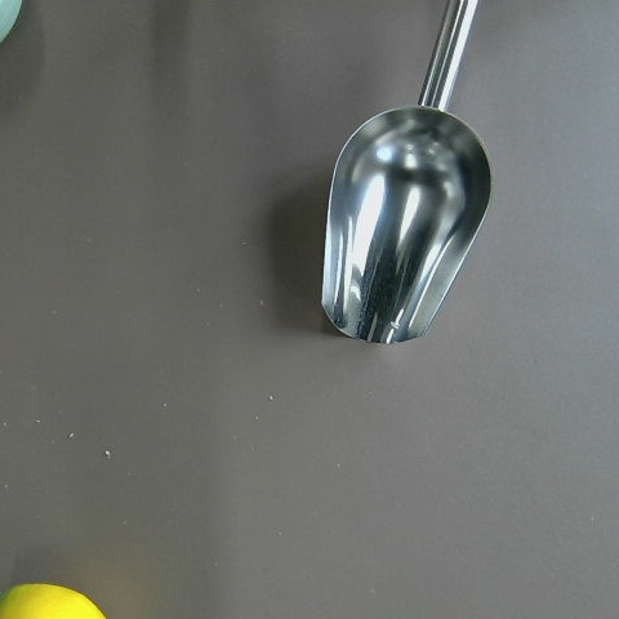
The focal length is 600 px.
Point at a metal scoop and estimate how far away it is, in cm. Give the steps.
Position in the image: (413, 177)
Endpoints: (336, 163), (489, 177)
Apparent size = sqrt((489 - 336)^2 + (177 - 163)^2) = 154 px
Real size: about 9.2 cm
Depth = focal length * real size / apparent size = 600 * 9.2 / 154 = 35.8 cm
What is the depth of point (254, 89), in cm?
41.3
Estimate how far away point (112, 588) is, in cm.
38.2
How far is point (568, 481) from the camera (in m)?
0.380
